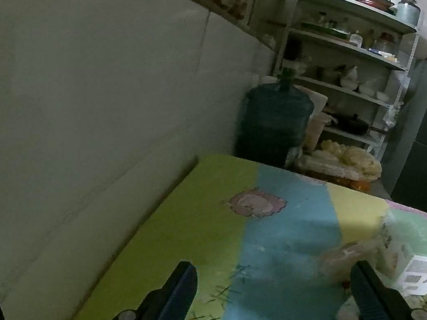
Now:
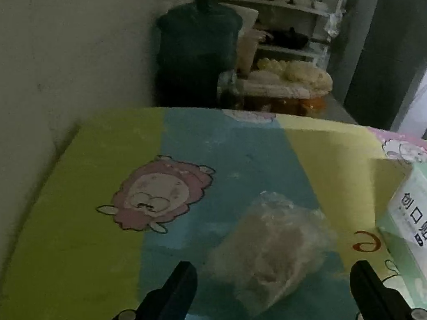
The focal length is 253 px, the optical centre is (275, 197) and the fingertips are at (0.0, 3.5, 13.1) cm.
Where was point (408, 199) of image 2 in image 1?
[385, 231]
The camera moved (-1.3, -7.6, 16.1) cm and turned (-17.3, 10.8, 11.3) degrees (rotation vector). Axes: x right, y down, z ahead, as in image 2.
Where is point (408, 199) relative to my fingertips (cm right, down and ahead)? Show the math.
In image 1: (385, 231)
Lens distortion: large, but it has little effect on this depth
Corrected for the turn = (385, 231) rotated by (17.3, -10.8, -11.3) degrees = (330, 138)
Parallax in x = 330 - 408 = -78 px
Pixels from centre = 330 - 275 = 55 px
Depth = (focal length * move right - pixels from centre * move ahead) / parallax = (253 * (-1.3) - 55 * 16.1) / (-78) = (-328.9 - 885.5) / (-78) = -1214.4 / (-78) = 15.6 cm
Right of the camera ≈ 9.1 cm
Down from the camera ≈ 0.1 cm
Offset = (right, down, depth) - fingertips = (9.1, 0.1, 15.6) - (0.0, 3.5, 13.1) = (9.1, -3.4, 2.5) cm
Between the fingers? no
